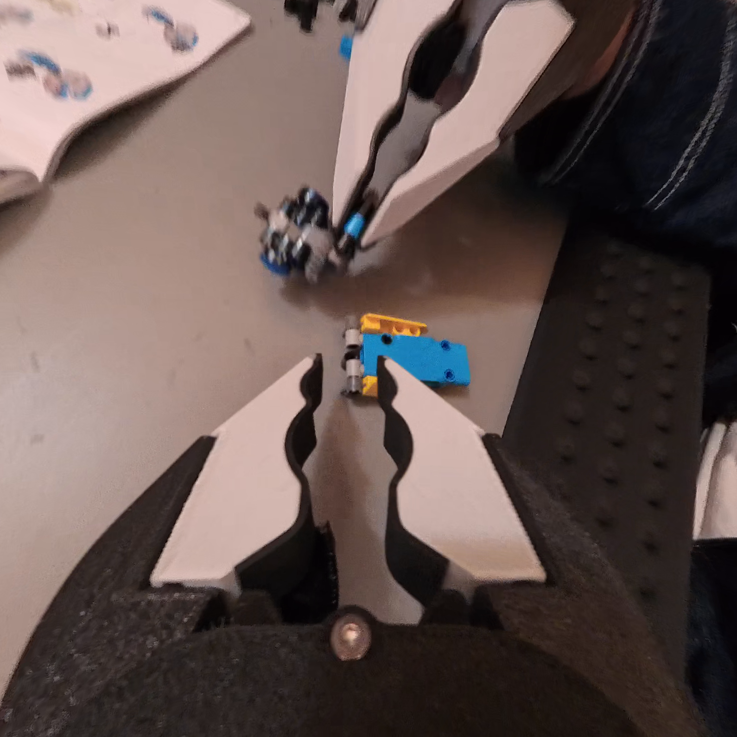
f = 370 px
Operator: Compute the depth of point (522,561) in camera coordinates.
1) 24 millimetres
2) 39 millimetres
3) 64 millimetres
Robot: 3)
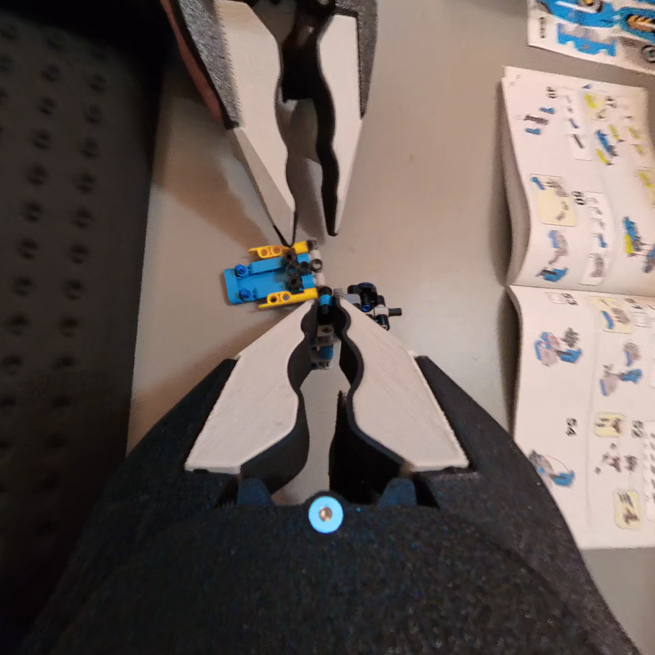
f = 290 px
Operator: Compute the depth of point (338,330) in camera coordinates.
1) 64 millimetres
2) 250 millimetres
3) 126 millimetres
4) 495 millimetres
Robot: 3)
